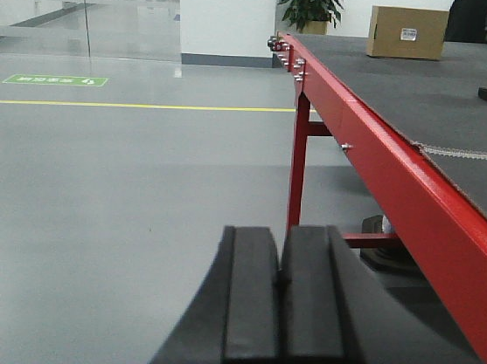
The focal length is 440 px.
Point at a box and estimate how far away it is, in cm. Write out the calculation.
Location: (403, 32)
Endpoints: (369, 30), (444, 36)
Size in the image = √((444 − 369)² + (36 − 30)²) = 75 px
Physical size ≈ 22.6 cm
Distance from the camera = focal length × physical size ÷ size in the image = 440 × 22.6 ÷ 75 = 132.6 cm
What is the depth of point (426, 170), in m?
0.566
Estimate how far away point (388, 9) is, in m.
1.324
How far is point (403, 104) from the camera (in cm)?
86.0
